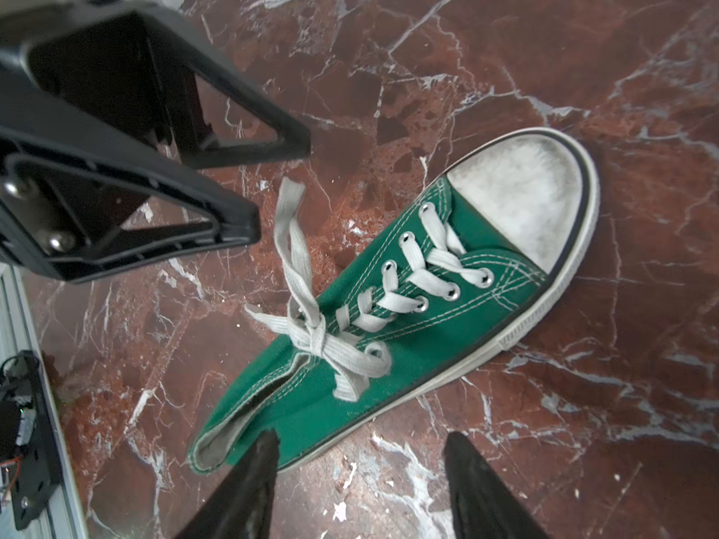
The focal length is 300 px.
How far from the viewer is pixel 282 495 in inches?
8.14

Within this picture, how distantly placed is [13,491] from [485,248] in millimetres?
542

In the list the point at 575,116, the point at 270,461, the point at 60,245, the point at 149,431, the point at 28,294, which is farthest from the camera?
the point at 28,294

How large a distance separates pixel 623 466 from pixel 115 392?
0.414 metres

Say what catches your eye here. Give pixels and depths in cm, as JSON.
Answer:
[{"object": "bow", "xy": [317, 338], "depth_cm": 14.7}]

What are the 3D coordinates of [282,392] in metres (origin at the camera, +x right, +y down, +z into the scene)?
(-0.046, 0.069, 0.182)

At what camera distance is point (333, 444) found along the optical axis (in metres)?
0.192

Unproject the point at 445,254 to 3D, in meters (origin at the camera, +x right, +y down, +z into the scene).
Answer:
(0.043, -0.007, 0.154)

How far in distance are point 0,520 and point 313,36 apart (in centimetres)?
61.6

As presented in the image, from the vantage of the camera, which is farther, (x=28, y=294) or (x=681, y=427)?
(x=28, y=294)

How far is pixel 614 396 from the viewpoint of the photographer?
14.6 cm

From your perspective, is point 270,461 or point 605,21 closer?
point 270,461

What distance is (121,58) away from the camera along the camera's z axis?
12.2cm

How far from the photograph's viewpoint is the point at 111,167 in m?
0.090

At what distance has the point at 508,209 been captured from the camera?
0.148 m

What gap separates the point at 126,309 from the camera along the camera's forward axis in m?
0.340

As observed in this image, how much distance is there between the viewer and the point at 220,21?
0.399 metres

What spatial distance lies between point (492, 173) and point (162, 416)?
0.323 metres
